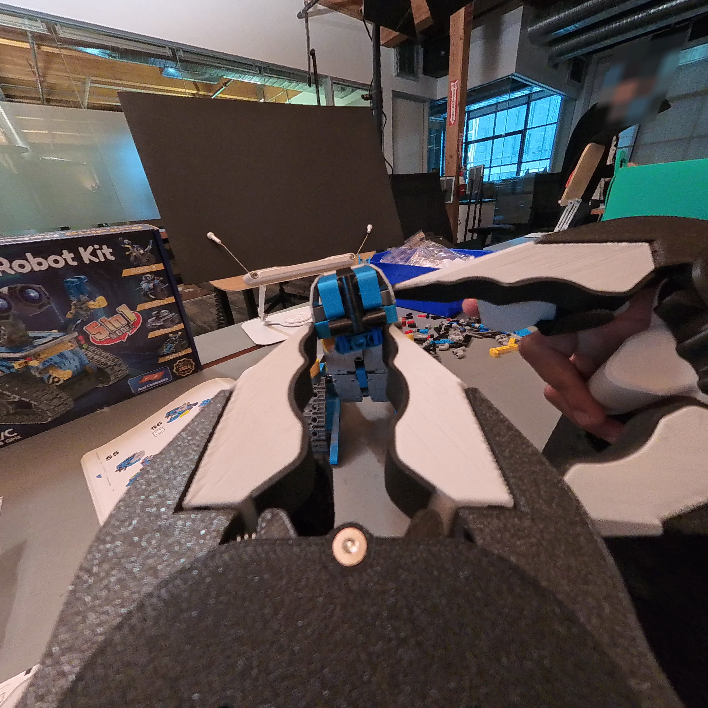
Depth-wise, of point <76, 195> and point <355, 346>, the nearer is point <355, 346>.
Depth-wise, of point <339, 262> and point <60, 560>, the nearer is point <60, 560>.
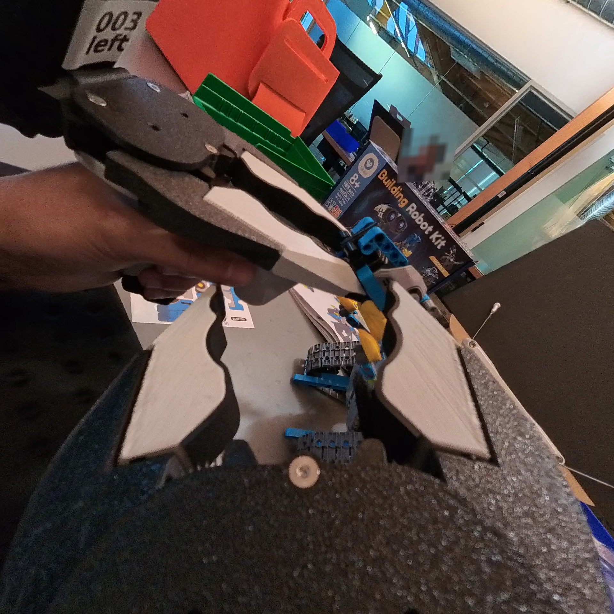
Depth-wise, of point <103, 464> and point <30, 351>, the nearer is point <103, 464>.
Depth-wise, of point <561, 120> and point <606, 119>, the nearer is point <606, 119>.
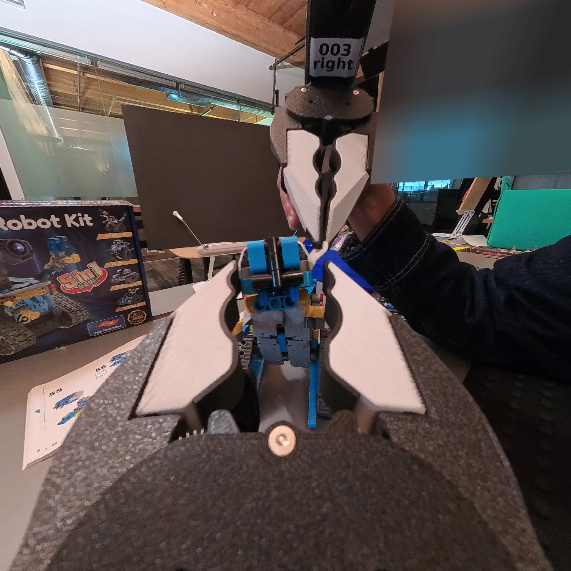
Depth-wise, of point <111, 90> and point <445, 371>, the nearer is point <445, 371>.
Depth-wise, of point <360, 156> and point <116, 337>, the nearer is point <360, 156>.
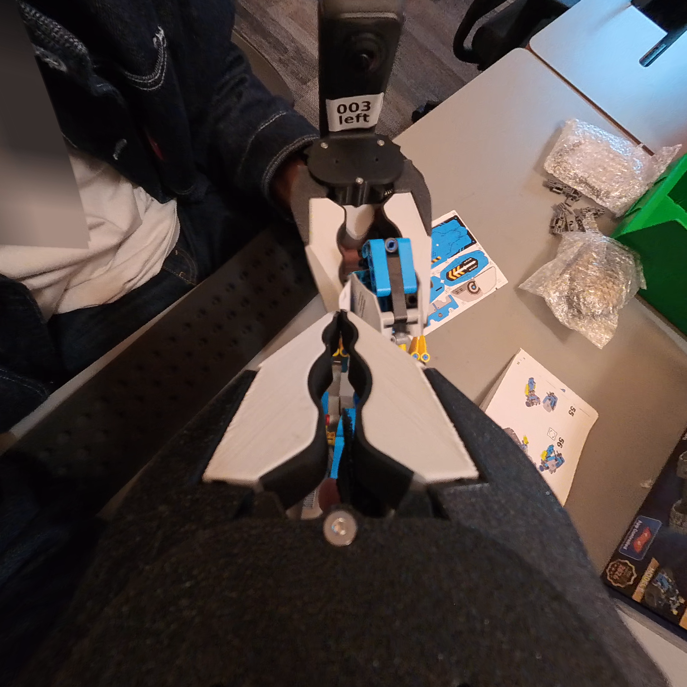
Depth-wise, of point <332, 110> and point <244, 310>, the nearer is point <332, 110>.
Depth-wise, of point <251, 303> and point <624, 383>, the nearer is point <251, 303>.
